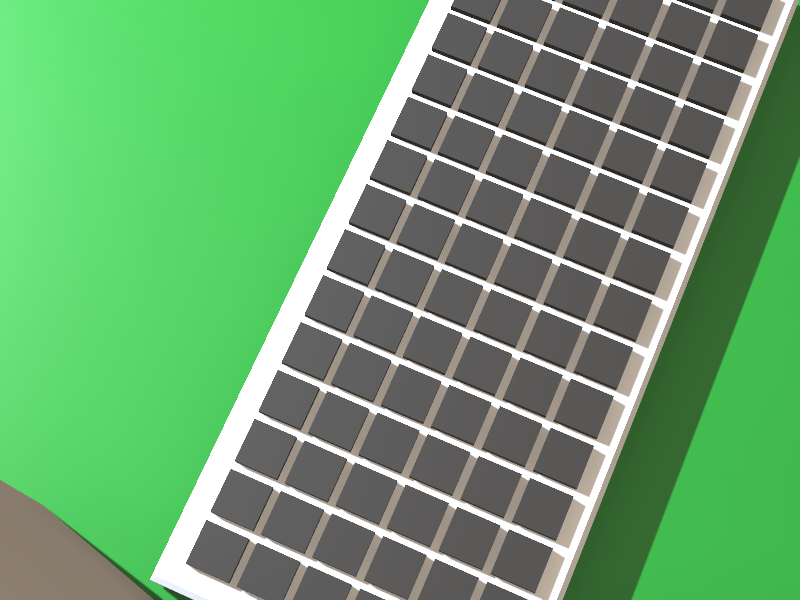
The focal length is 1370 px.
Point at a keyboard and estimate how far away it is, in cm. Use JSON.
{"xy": [480, 306], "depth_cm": 48.7}
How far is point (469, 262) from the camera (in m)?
0.489
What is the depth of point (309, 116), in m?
0.525
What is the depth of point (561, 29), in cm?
51.6
